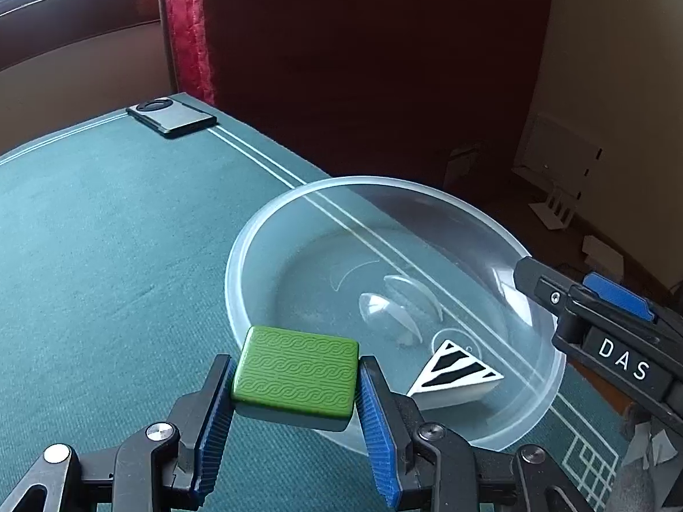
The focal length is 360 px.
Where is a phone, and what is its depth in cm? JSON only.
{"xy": [165, 116], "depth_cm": 42.7}
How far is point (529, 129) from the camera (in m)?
1.461
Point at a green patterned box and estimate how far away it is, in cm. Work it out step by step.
Position in the image: (297, 378)
Edges: (237, 369), (355, 387)
Size in the image = sqrt((355 - 237)^2 + (387 - 369)^2) = 119 px
Physical size: about 3.7 cm
Distance from the camera = focal length * physical size / size in the image = 360 * 3.7 / 119 = 11.2 cm
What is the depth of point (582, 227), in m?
1.426
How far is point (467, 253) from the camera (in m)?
0.265
